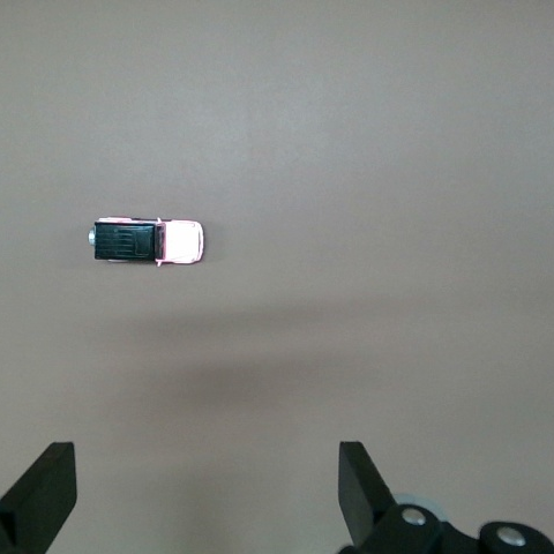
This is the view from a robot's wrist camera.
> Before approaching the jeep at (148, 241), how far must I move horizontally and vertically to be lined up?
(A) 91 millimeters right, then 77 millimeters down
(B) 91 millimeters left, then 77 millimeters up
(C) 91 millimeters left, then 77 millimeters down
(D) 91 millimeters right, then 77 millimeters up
B
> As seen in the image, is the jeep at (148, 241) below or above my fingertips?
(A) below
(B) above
B
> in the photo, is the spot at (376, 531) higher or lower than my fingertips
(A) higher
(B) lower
B
